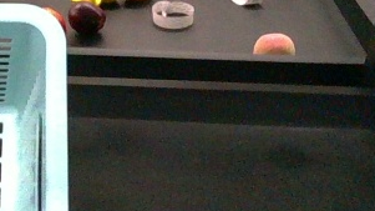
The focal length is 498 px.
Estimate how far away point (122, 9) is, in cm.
120.6
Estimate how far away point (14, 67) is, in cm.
47.8
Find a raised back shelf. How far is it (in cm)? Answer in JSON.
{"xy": [205, 27], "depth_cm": 111.5}
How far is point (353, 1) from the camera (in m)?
1.096
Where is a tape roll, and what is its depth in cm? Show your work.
Location: (171, 17)
Endpoints: (151, 15), (193, 15)
Size in pixels = 193 - 151 = 42 px
Actual size: about 9.7 cm
Distance from the camera = focal length * actual size / size in pixels = 498 * 9.7 / 42 = 115.0 cm
